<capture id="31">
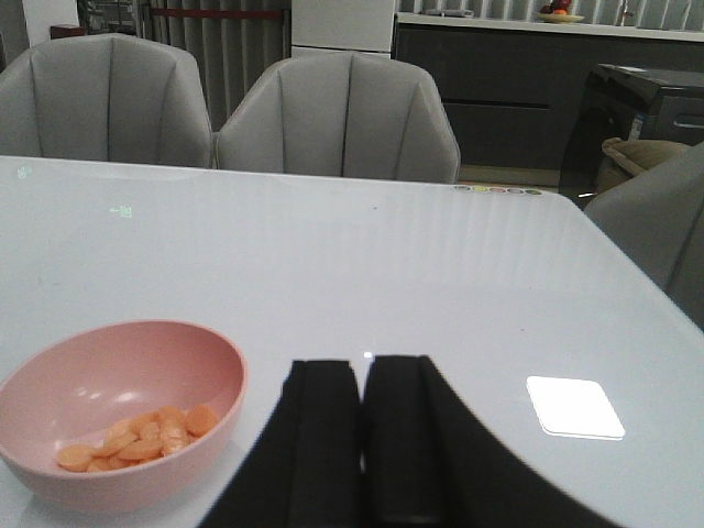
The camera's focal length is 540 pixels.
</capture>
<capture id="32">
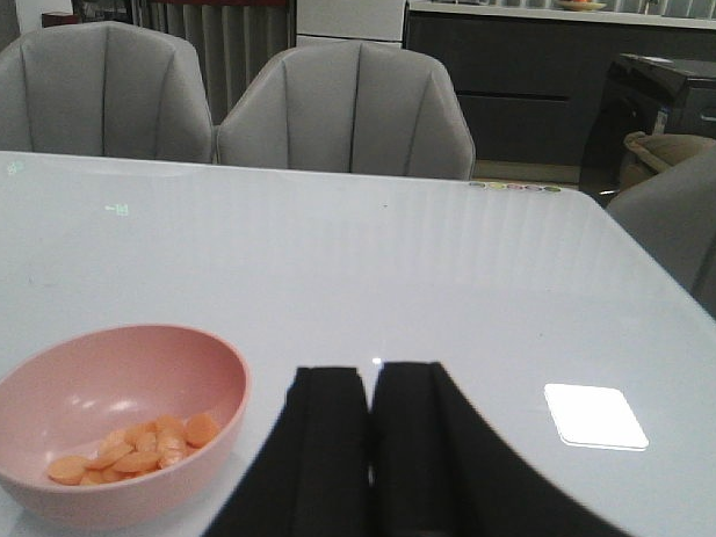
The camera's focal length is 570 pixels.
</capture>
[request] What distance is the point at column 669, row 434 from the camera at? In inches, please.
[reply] approx. 15.7 inches
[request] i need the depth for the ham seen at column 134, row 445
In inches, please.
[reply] approx. 13.2 inches
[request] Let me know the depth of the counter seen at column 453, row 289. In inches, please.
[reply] approx. 22.4 inches
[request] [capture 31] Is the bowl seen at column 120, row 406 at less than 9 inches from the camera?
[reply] no
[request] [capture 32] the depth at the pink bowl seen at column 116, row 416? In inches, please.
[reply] approx. 14.3 inches
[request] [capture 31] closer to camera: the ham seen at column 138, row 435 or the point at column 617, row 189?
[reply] the ham seen at column 138, row 435
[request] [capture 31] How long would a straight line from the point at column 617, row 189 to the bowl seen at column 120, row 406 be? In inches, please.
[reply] approx. 28.5 inches
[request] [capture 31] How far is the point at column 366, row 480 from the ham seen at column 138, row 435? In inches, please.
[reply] approx. 11.5 inches
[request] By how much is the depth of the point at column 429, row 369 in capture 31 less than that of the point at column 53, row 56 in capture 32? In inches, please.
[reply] 39.7 inches
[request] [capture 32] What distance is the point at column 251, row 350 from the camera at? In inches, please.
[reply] approx. 17.9 inches
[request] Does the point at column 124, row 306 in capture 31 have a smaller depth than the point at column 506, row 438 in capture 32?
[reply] no
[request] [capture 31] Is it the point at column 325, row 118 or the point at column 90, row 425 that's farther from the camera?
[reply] the point at column 325, row 118
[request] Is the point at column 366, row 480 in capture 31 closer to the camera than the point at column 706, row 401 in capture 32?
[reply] yes
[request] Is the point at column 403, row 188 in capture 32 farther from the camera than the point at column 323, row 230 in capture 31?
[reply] yes
